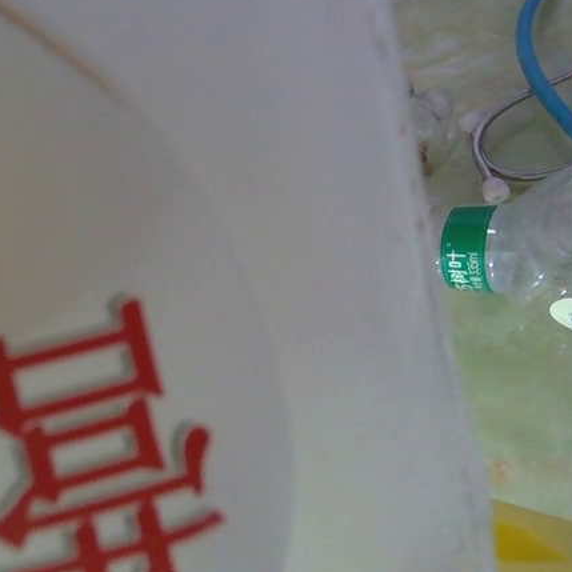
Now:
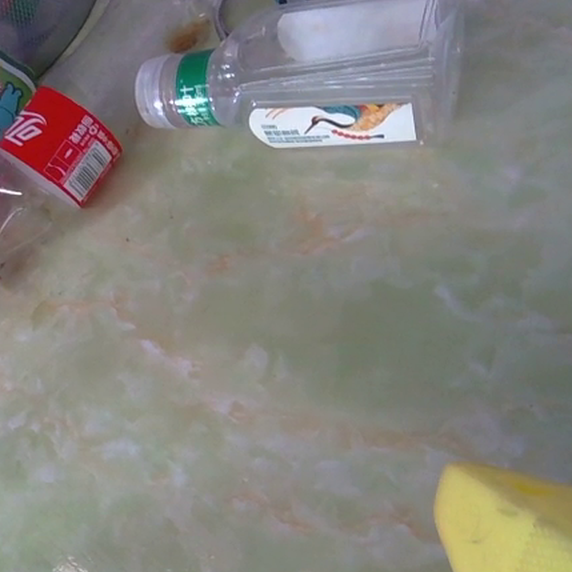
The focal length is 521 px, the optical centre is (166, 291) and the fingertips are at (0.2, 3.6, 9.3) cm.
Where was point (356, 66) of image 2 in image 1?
out of view
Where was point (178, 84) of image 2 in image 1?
[443, 247]
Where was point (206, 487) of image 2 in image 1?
out of view
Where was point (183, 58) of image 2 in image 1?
[450, 213]
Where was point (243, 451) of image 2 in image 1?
out of view
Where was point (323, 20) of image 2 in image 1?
out of view
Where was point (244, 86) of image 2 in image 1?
[556, 273]
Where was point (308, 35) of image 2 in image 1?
out of view
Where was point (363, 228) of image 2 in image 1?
out of view
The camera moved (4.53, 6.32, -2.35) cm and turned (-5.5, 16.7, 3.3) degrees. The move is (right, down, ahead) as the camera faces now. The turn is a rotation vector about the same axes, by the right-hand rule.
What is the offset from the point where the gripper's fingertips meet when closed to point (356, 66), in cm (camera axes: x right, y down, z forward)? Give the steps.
In image 1: out of view, so can't triangulate
Depth by eye ≈ 22.5 cm
Right of the camera = (x - centre x) · depth / focal length = (356 - 166) · 22.5 / 521 = 8.2 cm
Down from the camera = (y - centre y) · depth / focal length = (66 - 291) · 22.5 / 521 = -9.7 cm
From the fingertips = (right, down, depth) - fingertips = (8.2, -9.7, 22.5) - (0.2, 3.6, 9.3) = (8.0, -13.3, 13.2) cm
Would closing now pinch that exact spot? no
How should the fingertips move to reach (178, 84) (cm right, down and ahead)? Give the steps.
In image 1: (443, 247)
Lens distortion: small
With the camera's turn undone = (443, 247) rotated by (5.5, -16.7, -3.3) degrees = (268, 192)
Shift in y = 192 - 84 = 108 px
Pixels from centre = 192 - 291 = -99 px
Depth = (focal length · move down - pixels from centre · move ahead) / shift = (521 · 6.32 - (-99) · (-2.35)) / 108 = (3292.72 - 232.65) / 108 = 3060.07 / 108 = 28.3 cm
Right of the camera = (x - centre x) · depth / focal length = (178 - 166) · 28.3 / 521 = 0.7 cm
Down from the camera = (y - centre y) · depth / focal length = (84 - 291) · 28.3 / 521 = -11.2 cm
From the fingertips = (right, down, depth) - fingertips = (0.7, -11.2, 28.3) - (0.2, 3.6, 9.3) = (0.5, -14.8, 19.0) cm
Would closing now pinch that exact spot? no
